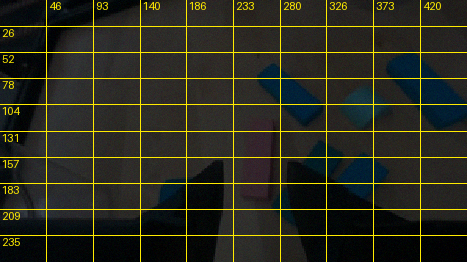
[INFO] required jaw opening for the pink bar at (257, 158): 0.026 metres.
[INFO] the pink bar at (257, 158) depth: 0.214 metres.
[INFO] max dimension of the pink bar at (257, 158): 0.077 metres.
